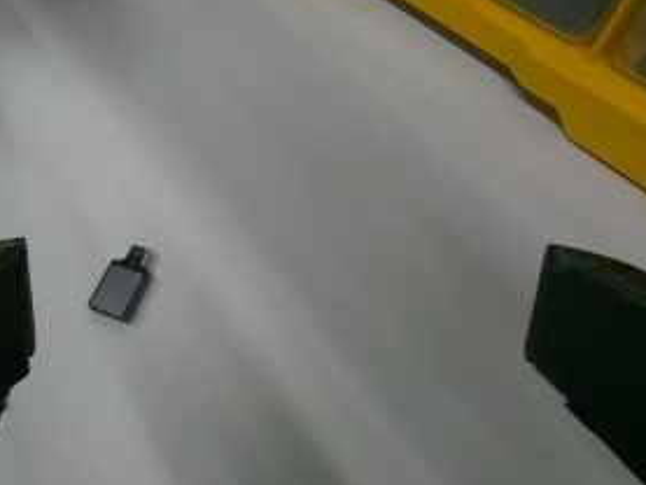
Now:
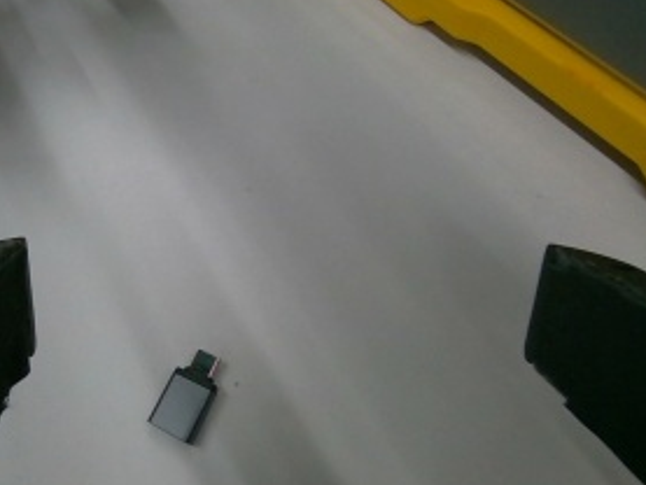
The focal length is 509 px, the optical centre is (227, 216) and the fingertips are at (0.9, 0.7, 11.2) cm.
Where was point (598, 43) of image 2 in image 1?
out of view
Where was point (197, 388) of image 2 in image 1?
[131, 274]
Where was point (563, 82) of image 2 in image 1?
[443, 3]
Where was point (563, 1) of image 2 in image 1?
out of view
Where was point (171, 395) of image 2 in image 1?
[108, 281]
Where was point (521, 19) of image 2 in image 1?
out of view
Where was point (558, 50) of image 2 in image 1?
out of view
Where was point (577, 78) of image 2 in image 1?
out of view
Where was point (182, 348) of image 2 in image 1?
[118, 246]
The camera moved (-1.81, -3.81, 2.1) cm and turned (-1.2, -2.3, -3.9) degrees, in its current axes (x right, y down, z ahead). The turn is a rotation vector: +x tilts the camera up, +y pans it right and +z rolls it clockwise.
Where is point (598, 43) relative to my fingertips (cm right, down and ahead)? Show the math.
Same point in image 1: out of view, so can't triangulate
Estimated depth: about 17.6 cm
Right of the camera: about 13.0 cm
Down from the camera: about -6.1 cm
Offset = (right, down, depth) - fingertips = (13.0, -6.1, 17.6) - (0.9, 0.7, 11.2) = (12.1, -6.8, 6.4) cm
Between the fingers? no
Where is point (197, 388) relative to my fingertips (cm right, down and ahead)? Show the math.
Same point in image 1: (131, 274)
Lens distortion: small
Corrected for the turn = (131, 274) rotated by (1.2, 2.3, 3.9) degrees = (149, 257)
Shift in y = 257 - 388 = -131 px
Pixels from centre = 257 - 216 = 41 px
Depth = (focal length * move down - pixels from centre * move ahead) / shift = (509 * (-3.81) - 41 * 2.1) / (-131) = (-1939.29 - 86.1) / (-131) = -2025.39 / (-131) = 15.5 cm
Right of the camera = (x - centre x) * depth / focal length = (197 - 227) * 15.5 / 509 = -0.9 cm
Down from the camera = (y - centre y) * depth / focal length = (388 - 216) * 15.5 / 509 = 5.2 cm
Offset = (right, down, depth) - fingertips = (-0.9, 5.2, 15.5) - (0.9, 0.7, 11.2) = (-1.8, 4.5, 4.3) cm
Between the fingers? no
